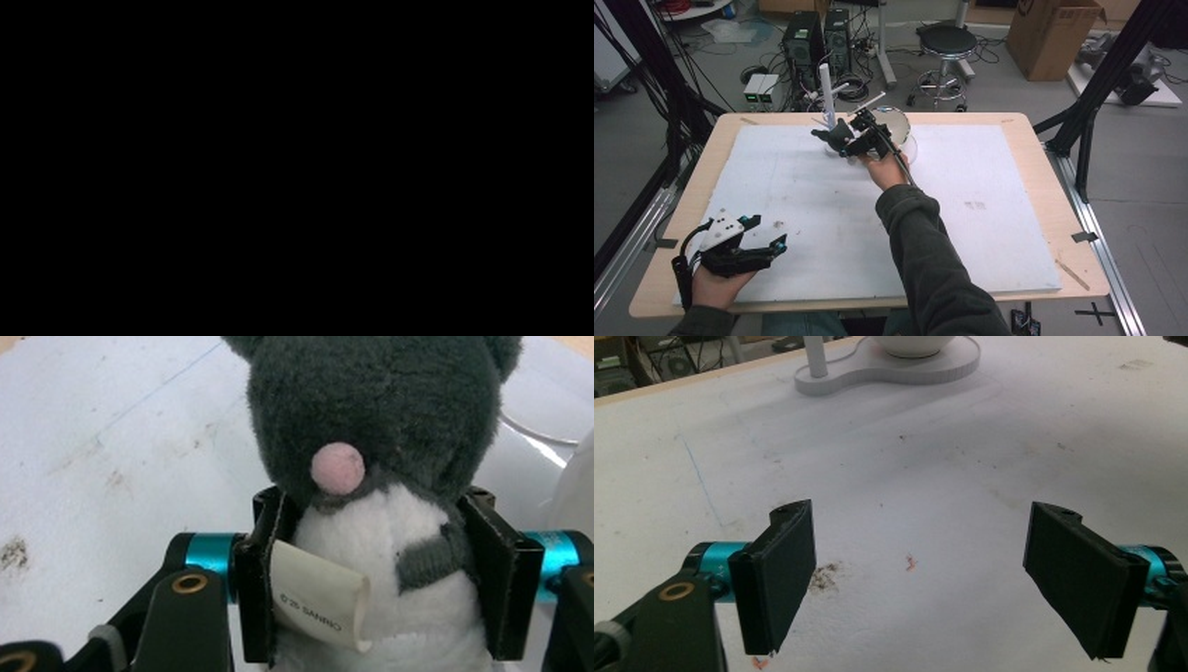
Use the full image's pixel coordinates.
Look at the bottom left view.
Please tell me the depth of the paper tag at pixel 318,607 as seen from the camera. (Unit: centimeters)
6.9 cm
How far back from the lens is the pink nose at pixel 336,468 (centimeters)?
6.8 cm
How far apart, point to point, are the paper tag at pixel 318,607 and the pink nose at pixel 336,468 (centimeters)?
2.5 cm
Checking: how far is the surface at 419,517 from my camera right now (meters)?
0.072 m
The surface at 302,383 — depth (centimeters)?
6.9 cm
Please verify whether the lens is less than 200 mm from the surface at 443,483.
yes
